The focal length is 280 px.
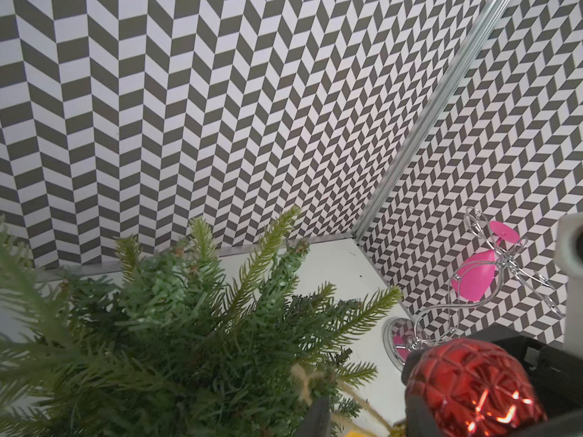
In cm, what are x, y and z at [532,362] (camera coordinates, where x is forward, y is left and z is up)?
(13.2, -13.5, -7.6)

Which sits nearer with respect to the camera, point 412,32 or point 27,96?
point 27,96

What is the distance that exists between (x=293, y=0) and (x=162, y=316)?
0.392m

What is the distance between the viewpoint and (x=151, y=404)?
143 mm

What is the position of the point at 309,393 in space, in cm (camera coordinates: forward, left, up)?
(14.6, -1.0, -8.8)

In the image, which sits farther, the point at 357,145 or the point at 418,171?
the point at 418,171

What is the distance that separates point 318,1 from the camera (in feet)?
1.300

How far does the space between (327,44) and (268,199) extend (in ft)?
0.940

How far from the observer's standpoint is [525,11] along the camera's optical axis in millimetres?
510

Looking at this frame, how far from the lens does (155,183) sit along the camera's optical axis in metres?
0.473

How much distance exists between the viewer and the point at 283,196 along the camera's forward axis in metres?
0.621

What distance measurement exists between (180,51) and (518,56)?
2.034 feet

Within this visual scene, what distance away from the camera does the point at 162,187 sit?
482mm

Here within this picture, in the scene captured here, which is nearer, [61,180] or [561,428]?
[561,428]

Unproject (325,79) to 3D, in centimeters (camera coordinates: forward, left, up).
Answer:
(48.0, -6.2, 21.4)

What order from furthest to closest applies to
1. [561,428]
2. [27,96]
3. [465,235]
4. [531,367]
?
[465,235] → [27,96] → [531,367] → [561,428]

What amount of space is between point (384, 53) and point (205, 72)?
0.305 metres

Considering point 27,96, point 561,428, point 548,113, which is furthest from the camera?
point 548,113

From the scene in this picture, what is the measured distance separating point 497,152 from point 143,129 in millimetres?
651

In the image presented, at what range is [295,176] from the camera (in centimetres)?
59.7

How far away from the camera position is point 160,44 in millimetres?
362

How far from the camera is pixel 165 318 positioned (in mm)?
147

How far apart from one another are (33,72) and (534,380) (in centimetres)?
48.5
